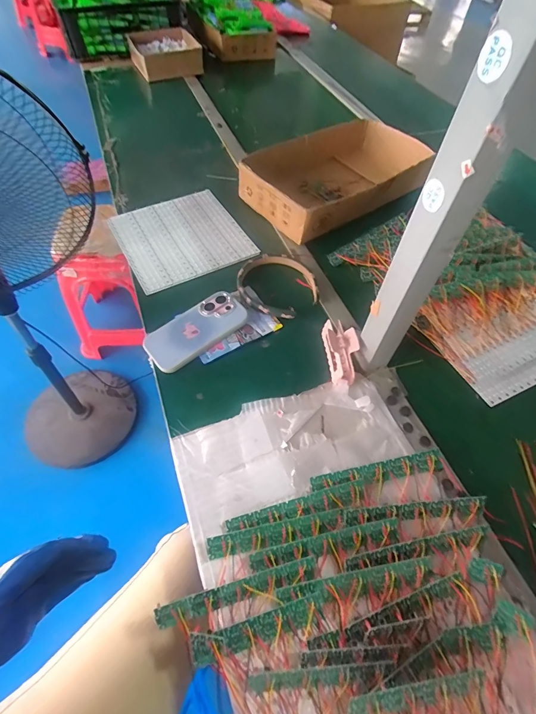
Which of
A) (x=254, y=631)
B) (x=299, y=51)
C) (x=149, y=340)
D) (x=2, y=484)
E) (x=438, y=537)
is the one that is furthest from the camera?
(x=299, y=51)

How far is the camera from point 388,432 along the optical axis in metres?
0.500

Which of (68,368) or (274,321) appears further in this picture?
(68,368)

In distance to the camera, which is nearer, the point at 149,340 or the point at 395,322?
the point at 395,322

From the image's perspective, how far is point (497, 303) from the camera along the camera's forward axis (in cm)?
60.2

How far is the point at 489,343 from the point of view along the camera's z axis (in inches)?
22.50

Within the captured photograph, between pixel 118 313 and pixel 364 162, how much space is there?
1079 mm

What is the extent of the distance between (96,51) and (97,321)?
90.3 centimetres

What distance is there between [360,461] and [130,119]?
1.129 metres

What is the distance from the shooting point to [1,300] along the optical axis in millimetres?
667

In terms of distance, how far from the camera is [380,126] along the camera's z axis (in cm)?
90.4

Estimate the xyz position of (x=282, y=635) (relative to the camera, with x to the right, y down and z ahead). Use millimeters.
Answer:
(15, 287, 371)

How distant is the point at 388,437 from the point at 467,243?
40.5cm

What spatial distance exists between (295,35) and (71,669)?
188.3cm

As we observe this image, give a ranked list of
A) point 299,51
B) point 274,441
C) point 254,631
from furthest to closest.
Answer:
1. point 299,51
2. point 274,441
3. point 254,631

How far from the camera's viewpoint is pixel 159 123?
3.335 ft

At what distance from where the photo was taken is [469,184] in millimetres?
311

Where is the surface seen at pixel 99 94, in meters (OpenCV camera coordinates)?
(-0.473, -0.737, 1.009)

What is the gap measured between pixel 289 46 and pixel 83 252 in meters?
1.101

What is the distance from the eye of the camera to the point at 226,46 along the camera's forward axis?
47.77 inches

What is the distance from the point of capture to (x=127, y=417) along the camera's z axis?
123.0 centimetres

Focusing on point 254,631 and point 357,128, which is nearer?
point 254,631

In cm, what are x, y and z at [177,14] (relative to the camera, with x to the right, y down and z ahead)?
(-31.2, -118.4, 124.4)
